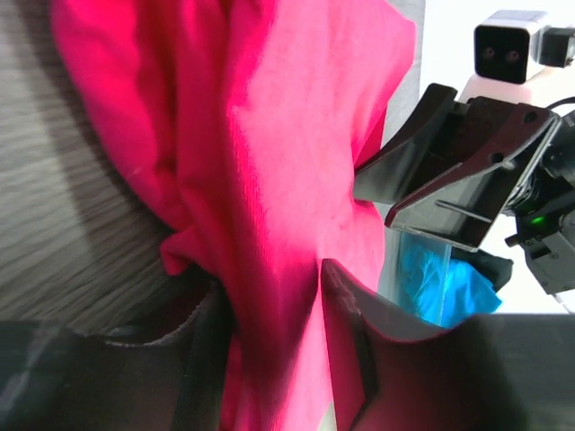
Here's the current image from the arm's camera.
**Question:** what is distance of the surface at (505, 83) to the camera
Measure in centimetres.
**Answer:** About 26.5 centimetres from the camera.

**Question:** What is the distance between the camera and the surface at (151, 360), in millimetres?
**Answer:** Estimated at 48 millimetres.

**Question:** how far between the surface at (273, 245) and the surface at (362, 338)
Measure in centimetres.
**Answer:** My estimate is 4.9 centimetres.

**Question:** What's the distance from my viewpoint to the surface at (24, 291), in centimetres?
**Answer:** It's 7.8 centimetres away.

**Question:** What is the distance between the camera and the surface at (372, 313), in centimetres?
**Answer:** The surface at (372, 313) sits about 8.5 centimetres away.

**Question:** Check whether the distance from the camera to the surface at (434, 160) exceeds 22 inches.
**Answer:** No.

